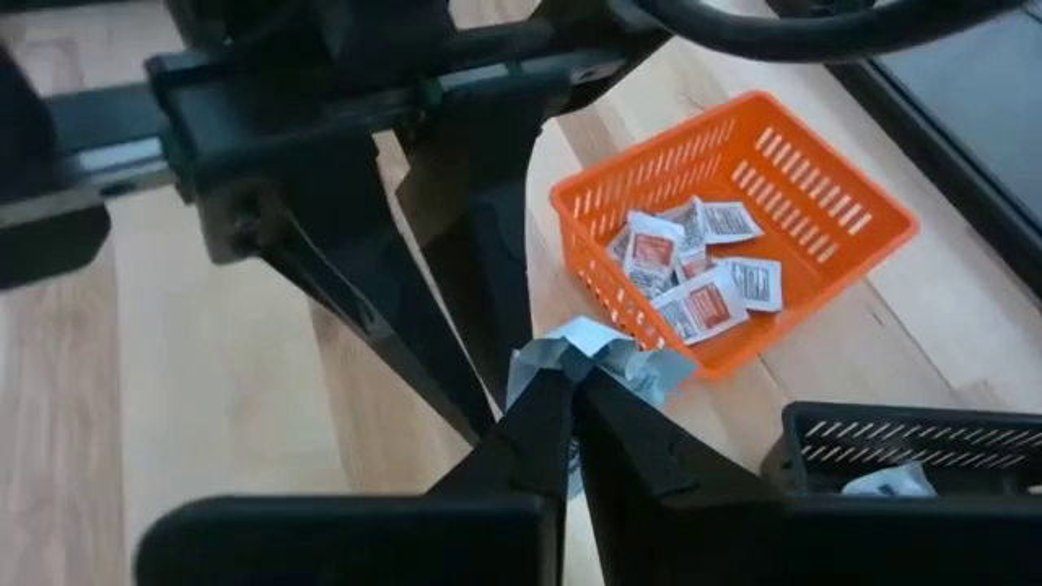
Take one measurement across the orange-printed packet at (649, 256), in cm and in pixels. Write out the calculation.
Physical size ≈ 2.7 cm
Opposite edges: (627, 251), (674, 262)
Size in pixels = √((674 − 627)² + (262 − 251)²) = 48 px
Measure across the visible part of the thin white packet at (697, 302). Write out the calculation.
Physical size ≈ 3.1 cm
Opposite edges: (687, 281), (714, 334)
Size in pixels = √((714 − 687)² + (334 − 281)²) = 59 px
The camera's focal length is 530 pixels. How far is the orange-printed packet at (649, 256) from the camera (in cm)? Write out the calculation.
Depth = focal length × physical size ÷ size in pixels = 530 × 2.7 ÷ 48 = 29.8 cm
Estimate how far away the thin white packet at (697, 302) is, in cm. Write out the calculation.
Depth = focal length × physical size ÷ size in pixels = 530 × 3.1 ÷ 59 = 27.8 cm
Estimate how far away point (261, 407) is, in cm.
24.2
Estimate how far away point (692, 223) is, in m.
0.30
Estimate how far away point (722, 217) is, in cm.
31.6
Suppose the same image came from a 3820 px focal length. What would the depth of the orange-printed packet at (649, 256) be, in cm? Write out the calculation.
Depth = focal length × physical size ÷ size in pixels = 3820 × 2.7 ÷ 48 = 214.9 cm
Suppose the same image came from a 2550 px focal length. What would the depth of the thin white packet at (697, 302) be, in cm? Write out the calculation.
Depth = focal length × physical size ÷ size in pixels = 2550 × 3.1 ÷ 59 = 134.0 cm
